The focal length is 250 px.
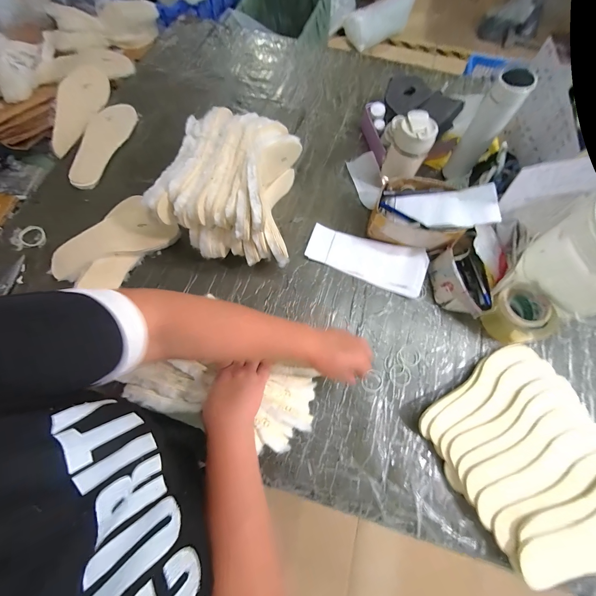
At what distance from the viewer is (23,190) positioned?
24.06 inches

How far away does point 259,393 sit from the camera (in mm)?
375

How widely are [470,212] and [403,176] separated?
0.170m

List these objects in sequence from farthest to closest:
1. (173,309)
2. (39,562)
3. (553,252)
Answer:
(553,252)
(173,309)
(39,562)

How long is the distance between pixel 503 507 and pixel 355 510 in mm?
237

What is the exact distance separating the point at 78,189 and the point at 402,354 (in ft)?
2.747

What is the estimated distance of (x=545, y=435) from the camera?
43.7 centimetres

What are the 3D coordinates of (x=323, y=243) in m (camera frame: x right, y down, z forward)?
(0.060, -0.130, 0.595)

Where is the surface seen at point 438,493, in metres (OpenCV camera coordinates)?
(0.242, 0.335, 0.433)

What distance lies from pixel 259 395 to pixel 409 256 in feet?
1.435

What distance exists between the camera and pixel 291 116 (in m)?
0.733

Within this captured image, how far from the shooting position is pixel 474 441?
0.435 m

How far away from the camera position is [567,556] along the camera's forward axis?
0.384m

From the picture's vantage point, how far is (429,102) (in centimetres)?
59.8

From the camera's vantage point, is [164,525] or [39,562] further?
[164,525]

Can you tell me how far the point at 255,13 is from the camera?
1.145 m

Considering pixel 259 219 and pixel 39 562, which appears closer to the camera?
pixel 39 562

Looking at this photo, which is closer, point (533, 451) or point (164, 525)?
point (164, 525)

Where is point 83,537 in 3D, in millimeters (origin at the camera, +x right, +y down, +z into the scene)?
(-138, 154, 162)

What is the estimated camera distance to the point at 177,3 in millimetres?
859

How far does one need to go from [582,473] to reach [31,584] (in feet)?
2.273

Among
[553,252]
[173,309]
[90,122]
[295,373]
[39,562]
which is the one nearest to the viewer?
[39,562]

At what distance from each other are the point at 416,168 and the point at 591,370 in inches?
21.65
